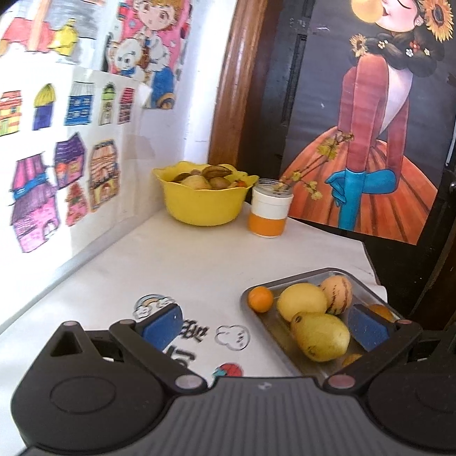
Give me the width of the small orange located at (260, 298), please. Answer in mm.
From the image, the width of the small orange located at (260, 298) is estimated at 33 mm.

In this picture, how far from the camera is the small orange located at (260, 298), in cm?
The estimated depth of the small orange located at (260, 298) from the camera is 33.0 cm.

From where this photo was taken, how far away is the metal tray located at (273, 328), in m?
From where the picture was taken, the metal tray located at (273, 328) is about 0.315 m away.

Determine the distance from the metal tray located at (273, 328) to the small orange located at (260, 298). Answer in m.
The straight-line distance between the metal tray located at (273, 328) and the small orange located at (260, 298) is 0.043 m.

